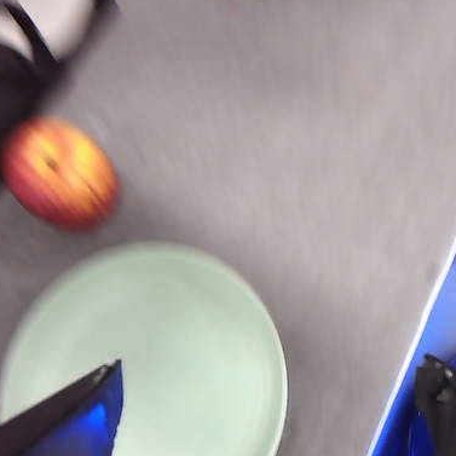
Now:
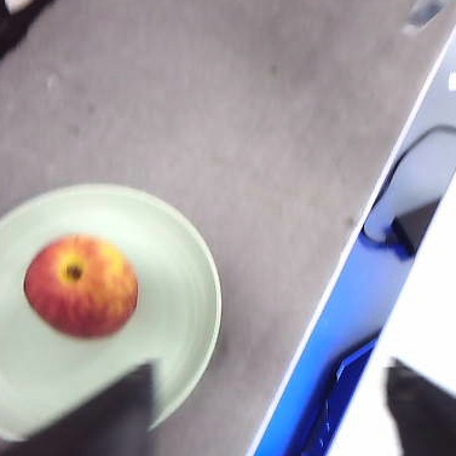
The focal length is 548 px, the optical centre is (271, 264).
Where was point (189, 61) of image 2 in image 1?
[242, 95]
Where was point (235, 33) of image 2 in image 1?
[291, 58]
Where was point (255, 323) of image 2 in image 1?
[327, 396]
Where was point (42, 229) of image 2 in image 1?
[95, 298]
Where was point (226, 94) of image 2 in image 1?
[284, 130]
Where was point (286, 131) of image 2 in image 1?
[353, 168]
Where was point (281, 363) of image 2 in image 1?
[358, 444]
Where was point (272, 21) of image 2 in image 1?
[333, 39]
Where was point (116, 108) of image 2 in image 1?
[167, 155]
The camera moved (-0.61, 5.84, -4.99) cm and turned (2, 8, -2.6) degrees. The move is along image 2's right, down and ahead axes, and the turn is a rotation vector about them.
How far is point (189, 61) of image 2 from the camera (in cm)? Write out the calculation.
Match in image 1: (242, 95)
Lens distortion: small
Without the rotation = (242, 95) rotated by (-2, -8, 2.6) degrees = (172, 110)
Disparity in y = 110 − 61 = 49 px
Pixels from centre = 110 − 264 = -154 px
Depth = (focal length × move down − pixels from centre × move ahead) / disparity = (548 × 5.84 − (-154) × (-4.99)) / 49 = (3200.32 − 768.46) / 49 = 2431.86 / 49 = 49.6 cm
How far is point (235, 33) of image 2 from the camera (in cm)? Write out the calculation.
Match in image 1: (291, 58)
Lens distortion: small
Without the rotation = (291, 58) rotated by (-2, -8, 2.6) degrees = (223, 78)
Disparity in y = 78 − 33 = 45 px
Pixels from centre = 78 − 264 = -186 px
Depth = (focal length × move down − pixels from centre × move ahead) / disparity = (548 × 5.84 − (-186) × (-4.99)) / 45 = (3200.32 − 928.14) / 45 = 2272.18 / 45 = 50.5 cm
